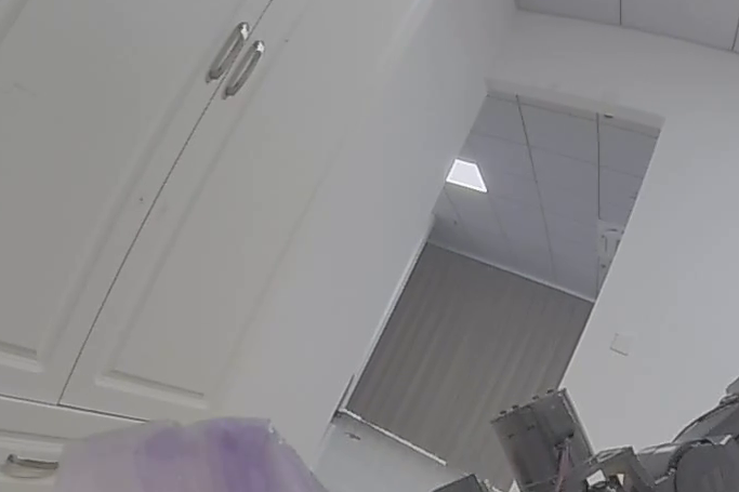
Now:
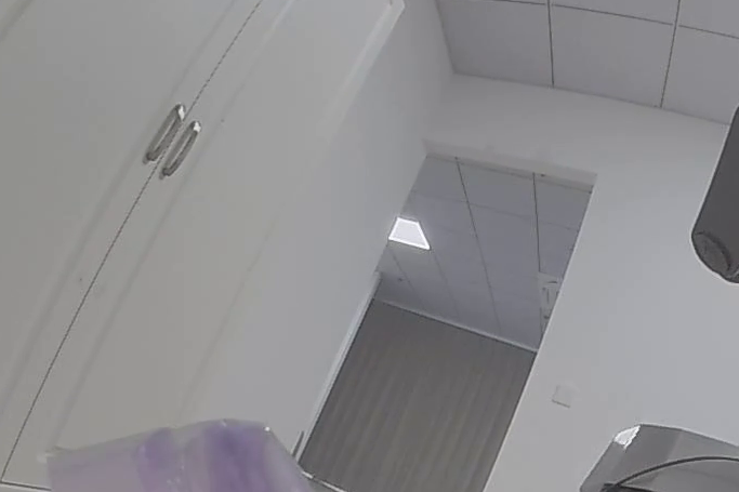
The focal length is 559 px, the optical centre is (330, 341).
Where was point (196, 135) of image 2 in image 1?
[259, 56]
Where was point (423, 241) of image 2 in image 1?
[480, 184]
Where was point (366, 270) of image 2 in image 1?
[422, 210]
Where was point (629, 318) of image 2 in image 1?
[692, 268]
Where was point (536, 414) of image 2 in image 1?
[593, 362]
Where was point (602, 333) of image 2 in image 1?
[664, 282]
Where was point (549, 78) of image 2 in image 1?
[616, 16]
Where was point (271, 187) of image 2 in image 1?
[334, 113]
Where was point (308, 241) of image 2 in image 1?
[367, 177]
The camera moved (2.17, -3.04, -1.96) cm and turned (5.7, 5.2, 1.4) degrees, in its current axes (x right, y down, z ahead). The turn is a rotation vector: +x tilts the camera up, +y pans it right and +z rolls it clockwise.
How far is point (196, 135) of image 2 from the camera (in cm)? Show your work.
Same point in image 1: (259, 56)
Lens distortion: too large to triangulate
Depth ≈ 89.7 cm
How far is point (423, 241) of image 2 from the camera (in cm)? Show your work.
Same point in image 1: (480, 184)
Lens distortion: small
With the camera's turn undone = (480, 184) rotated by (-5.7, -5.2, -1.4) degrees = (421, 242)
Disparity in x = 421 - 423 = -2 px, too small to triangulate
Depth ≈ 565.0 cm
